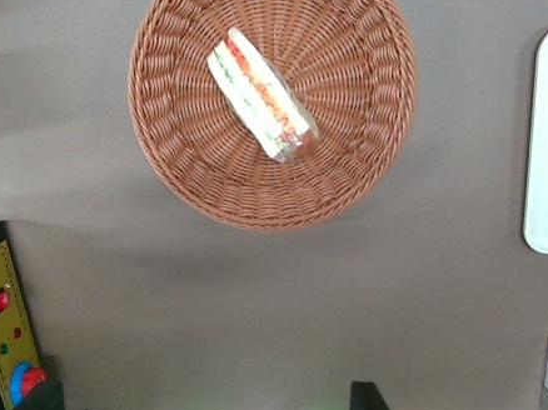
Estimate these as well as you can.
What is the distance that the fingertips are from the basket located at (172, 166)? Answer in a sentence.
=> Measured from the fingertips, the basket located at (172, 166) is 39.8 cm away.
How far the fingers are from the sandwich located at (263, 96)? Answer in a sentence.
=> The sandwich located at (263, 96) is located 34.2 cm from the end effector's fingertips.
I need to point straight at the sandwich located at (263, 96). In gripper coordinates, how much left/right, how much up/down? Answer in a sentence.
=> To line the gripper up with the sandwich located at (263, 96) in its own frame, it should move 2.9 cm to the right and 13.0 cm up.
